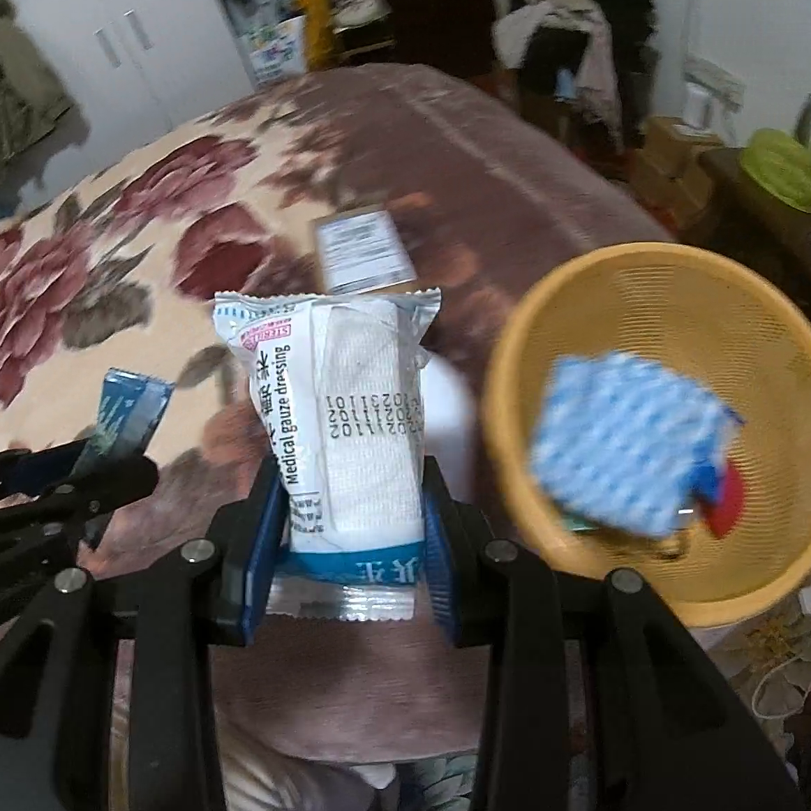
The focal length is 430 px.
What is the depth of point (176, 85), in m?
1.359
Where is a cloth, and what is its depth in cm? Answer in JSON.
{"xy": [622, 447], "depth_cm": 18.9}
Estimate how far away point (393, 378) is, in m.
0.104
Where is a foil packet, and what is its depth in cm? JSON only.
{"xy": [130, 419], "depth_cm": 15.8}
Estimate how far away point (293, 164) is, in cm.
68.1
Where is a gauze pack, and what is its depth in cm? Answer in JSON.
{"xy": [343, 412], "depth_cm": 9.9}
